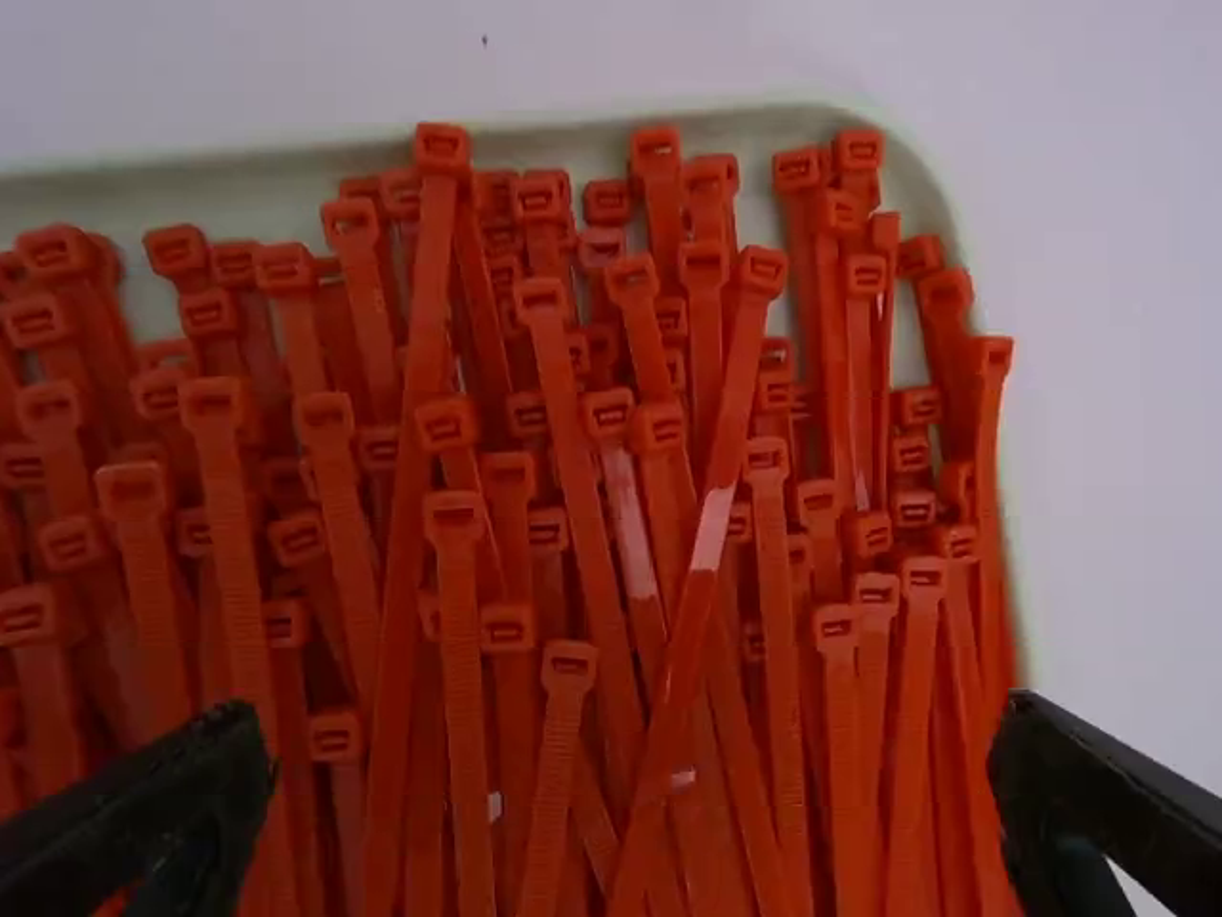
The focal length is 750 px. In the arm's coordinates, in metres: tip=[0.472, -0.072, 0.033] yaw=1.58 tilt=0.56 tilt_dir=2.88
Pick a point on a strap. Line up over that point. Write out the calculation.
Strap: at (569, 660)
Where the gripper would land: (598, 682)
Offset right in the image ≈ -0.005 m
Offset up in the image ≈ 0.003 m
Image right, in the arm's axes = (cos(yaw), sin(yaw)) = (cos(1.58), sin(1.58)) = (-0.009, 1.000)
Image up, in the arm's axes = (-sin(yaw), cos(yaw)) = (-1.000, -0.009)
Move = offset right * image right + offset up * image up = -0.005 * (-0.009, 1.000) + 0.003 * (-1.000, -0.009) = (-0.003, -0.005) m
Goal = tip + move = (0.472, -0.072) + (-0.003, -0.005) = (0.469, -0.077) m
Distance to move = sqrt((-0.003)^2 + (-0.005)^2) = 0.006 m
Already lined up (within 0.02 m)? 0.006 < 0.02, so yes
